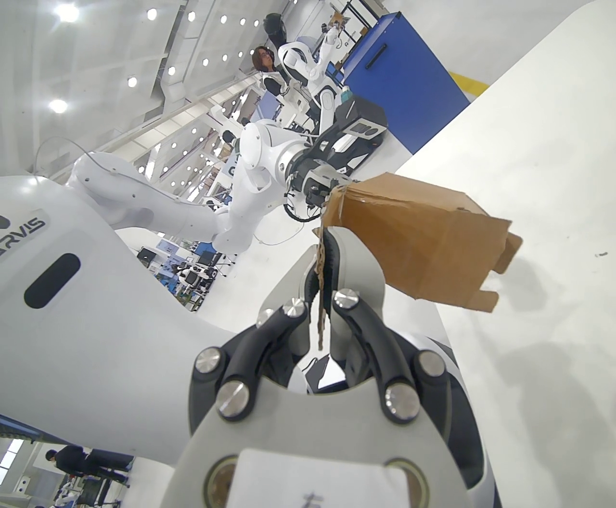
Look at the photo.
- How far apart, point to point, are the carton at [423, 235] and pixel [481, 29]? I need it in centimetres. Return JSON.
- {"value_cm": 308.2}
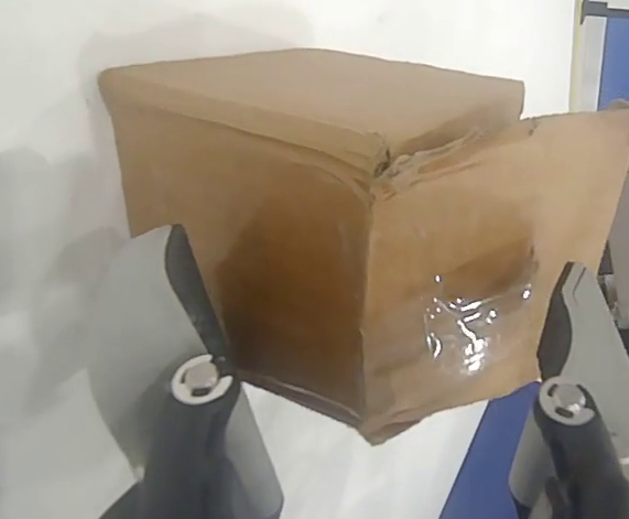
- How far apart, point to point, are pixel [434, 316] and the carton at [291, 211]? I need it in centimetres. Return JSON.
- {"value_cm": 4.0}
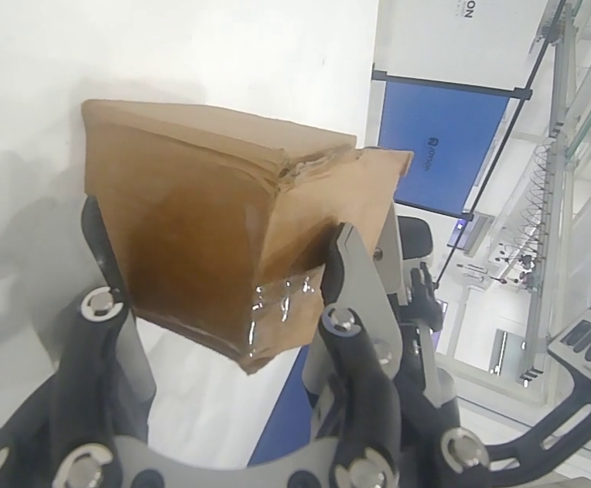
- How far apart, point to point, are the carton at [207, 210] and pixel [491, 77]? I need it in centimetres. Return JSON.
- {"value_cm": 348.0}
